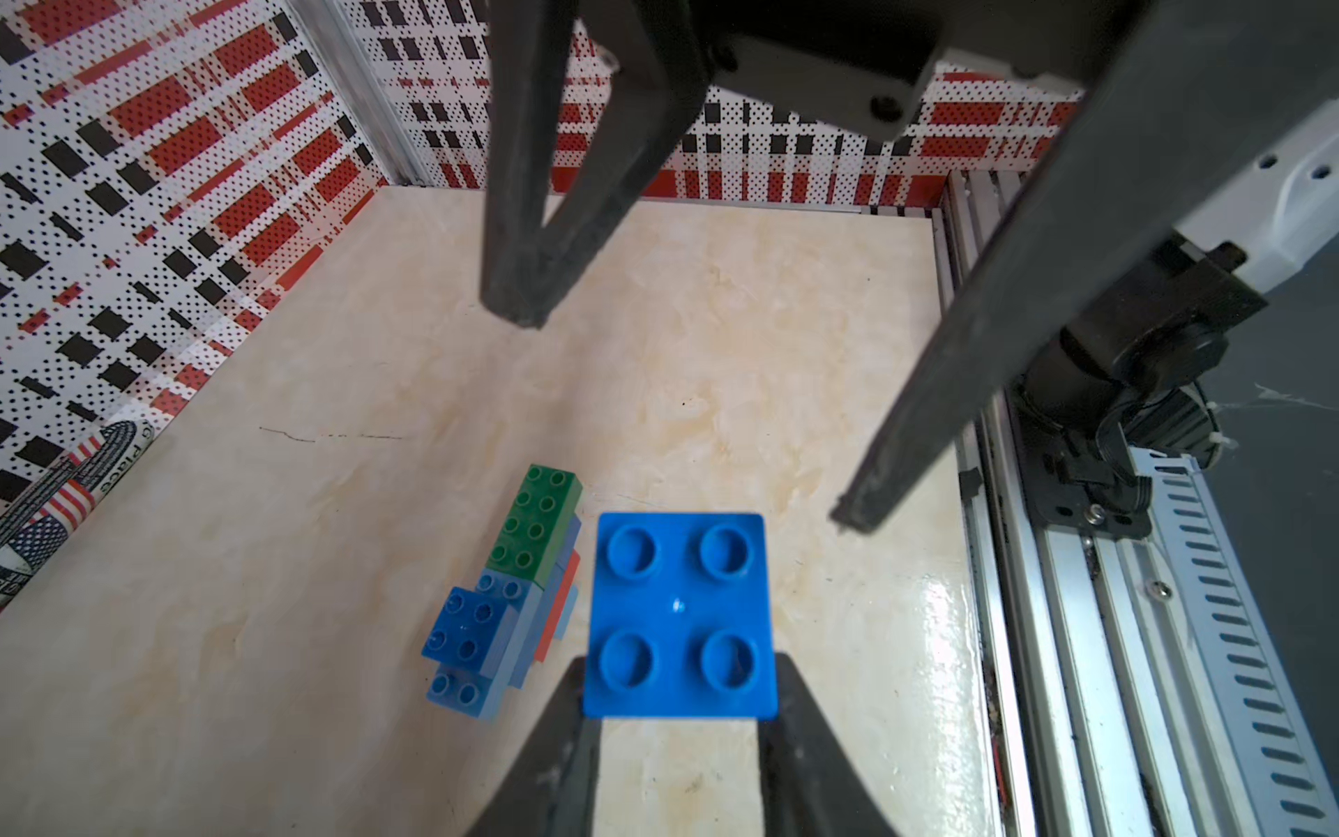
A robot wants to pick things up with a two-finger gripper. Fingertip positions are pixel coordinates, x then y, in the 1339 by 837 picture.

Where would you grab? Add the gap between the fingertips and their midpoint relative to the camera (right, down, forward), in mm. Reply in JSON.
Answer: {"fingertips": [[478, 550], [591, 583]], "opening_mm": 78, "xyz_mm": [-88, 88, 291]}

